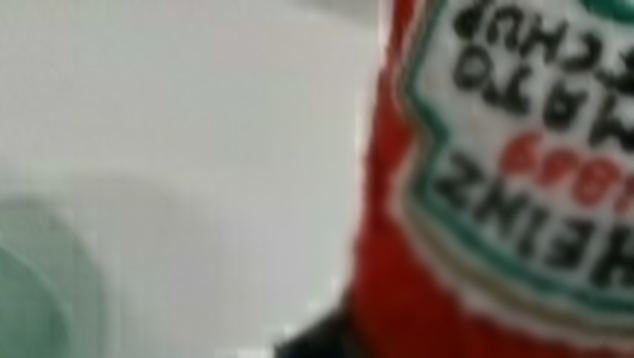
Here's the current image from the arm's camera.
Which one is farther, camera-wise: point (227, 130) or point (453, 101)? Point (227, 130) is more distant.
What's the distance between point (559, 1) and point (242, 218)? Somewhere around 33.0 cm.
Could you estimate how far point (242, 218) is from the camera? I'd estimate 43.8 cm.
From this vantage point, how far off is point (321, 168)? Roughly 43.5 cm from the viewpoint.
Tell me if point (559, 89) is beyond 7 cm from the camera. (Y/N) Y
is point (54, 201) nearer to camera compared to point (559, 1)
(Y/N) N
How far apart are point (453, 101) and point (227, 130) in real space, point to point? Close to 31.8 cm.
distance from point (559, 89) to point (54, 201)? Close to 36.4 cm.
